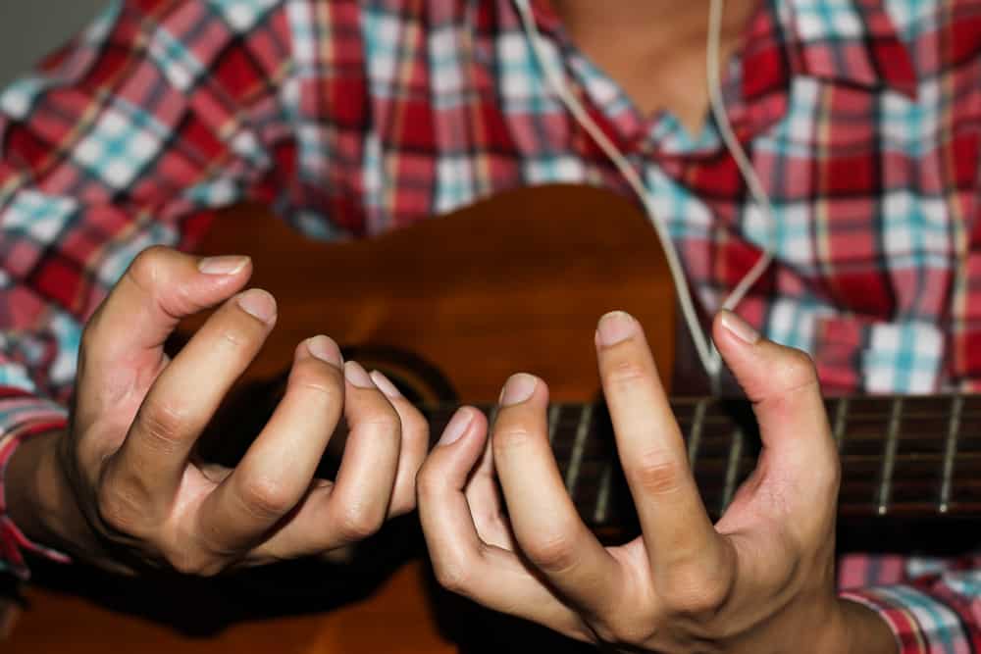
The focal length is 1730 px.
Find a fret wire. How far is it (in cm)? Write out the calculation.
Position in the image: (890, 456)
Edges: (882, 515), (899, 397)
Apparent size = √((899 − 882)² + (515 − 397)²) = 119 px
Actual size ≈ 5.0 cm
Depth = focal length × actual size ÷ apparent size = 1730 × 5.0 ÷ 119 = 72.7 cm
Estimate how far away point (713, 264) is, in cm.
93.1
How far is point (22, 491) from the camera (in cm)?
80.4
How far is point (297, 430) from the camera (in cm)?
63.2
